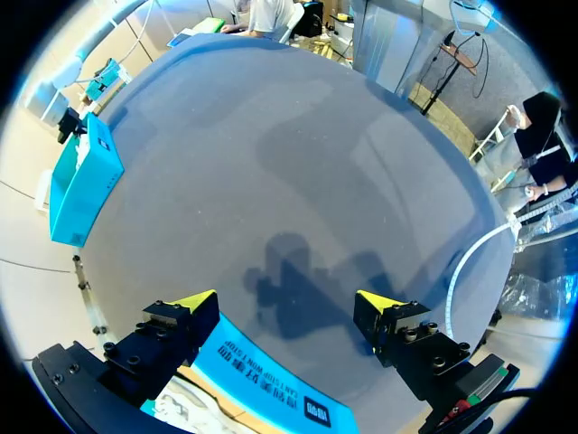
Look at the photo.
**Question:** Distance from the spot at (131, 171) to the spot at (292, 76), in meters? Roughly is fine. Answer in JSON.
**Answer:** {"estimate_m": 0.48}

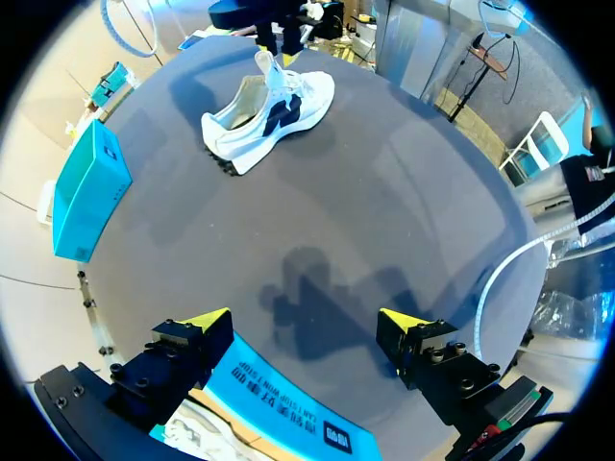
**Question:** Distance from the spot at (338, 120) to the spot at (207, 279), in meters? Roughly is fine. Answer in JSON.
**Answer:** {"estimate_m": 0.38}

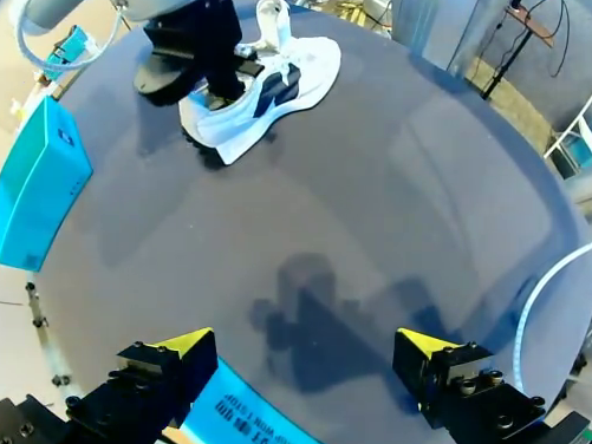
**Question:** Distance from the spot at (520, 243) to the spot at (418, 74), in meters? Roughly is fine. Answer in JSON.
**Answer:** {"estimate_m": 0.35}

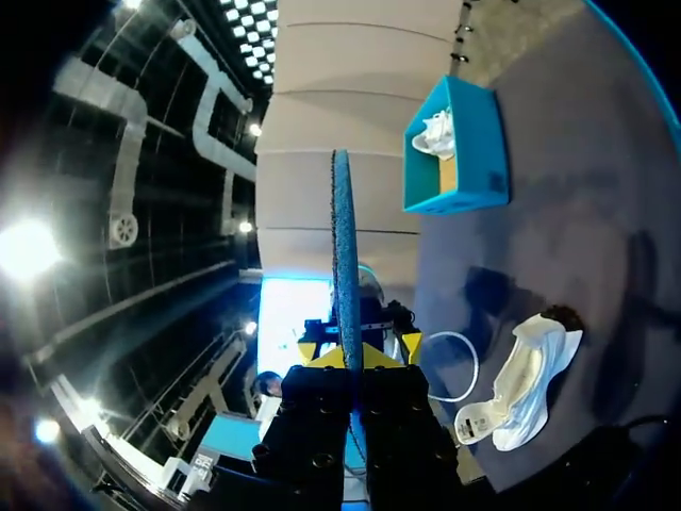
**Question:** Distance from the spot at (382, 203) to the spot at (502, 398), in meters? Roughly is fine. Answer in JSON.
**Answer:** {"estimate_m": 1.80}

